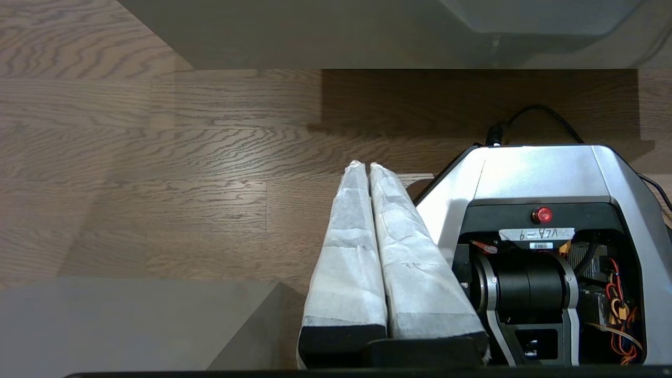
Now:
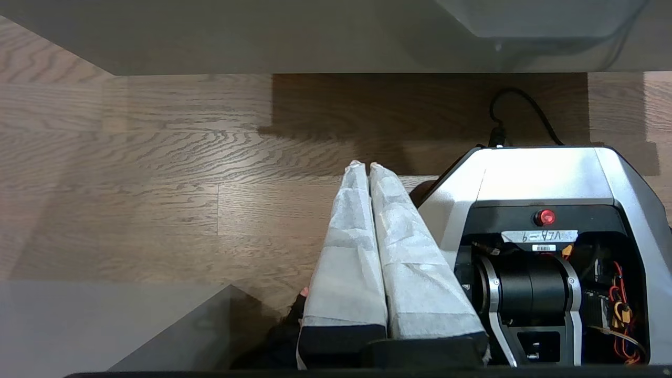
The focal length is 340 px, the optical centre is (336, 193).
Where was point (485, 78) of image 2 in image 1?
[534, 76]
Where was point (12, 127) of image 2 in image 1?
[60, 124]
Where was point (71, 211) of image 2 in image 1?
[119, 207]
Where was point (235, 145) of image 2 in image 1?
[285, 141]
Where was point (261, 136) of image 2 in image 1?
[311, 133]
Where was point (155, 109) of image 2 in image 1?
[203, 106]
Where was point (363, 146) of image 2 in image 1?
[413, 144]
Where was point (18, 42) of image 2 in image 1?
[66, 38]
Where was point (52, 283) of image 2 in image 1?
[101, 279]
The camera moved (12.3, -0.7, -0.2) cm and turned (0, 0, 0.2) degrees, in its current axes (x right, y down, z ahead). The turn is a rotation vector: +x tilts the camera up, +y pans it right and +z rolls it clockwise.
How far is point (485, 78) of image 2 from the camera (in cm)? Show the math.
Same point in image 1: (534, 76)
Lens distortion: small
Without the rotation = (534, 76) rotated by (0, 0, -0.2) degrees = (534, 75)
Disparity in x = 534 - 485 = 49 px
Pixels from centre = 534 - 336 = 198 px
Depth = (focal length * move right - pixels from centre * move ahead) / disparity = (340 * 12.3 - 198 * (-0.2)) / 49 = (4182 - (-39.6)) / 49 = 4221.6 / 49 = 86.2 cm
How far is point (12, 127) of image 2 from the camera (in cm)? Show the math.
Same point in image 1: (60, 124)
Lens distortion: small
Without the rotation = (60, 124) rotated by (0, 0, -0.2) degrees = (60, 125)
Disparity in x = 60 - 12 = 48 px
Pixels from centre = 60 - 336 = -276 px
Depth = (focal length * move right - pixels from centre * move ahead) / disparity = (340 * 12.3 - (-276) * (-0.2)) / 48 = (4182 - 55.2) / 48 = 4126.8 / 48 = 86.0 cm
